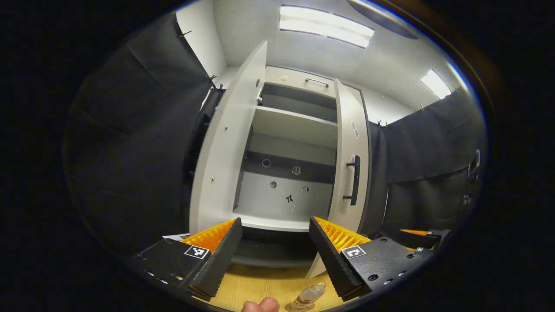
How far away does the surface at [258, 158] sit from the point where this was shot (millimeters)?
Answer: About 686 mm
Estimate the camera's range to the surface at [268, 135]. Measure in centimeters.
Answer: About 71.4 cm
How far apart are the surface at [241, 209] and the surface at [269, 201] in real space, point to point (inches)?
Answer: About 5.8 in
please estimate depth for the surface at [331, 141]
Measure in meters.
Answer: About 0.660 m
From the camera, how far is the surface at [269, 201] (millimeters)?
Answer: About 659 mm
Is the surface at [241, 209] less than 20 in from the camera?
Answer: Nope
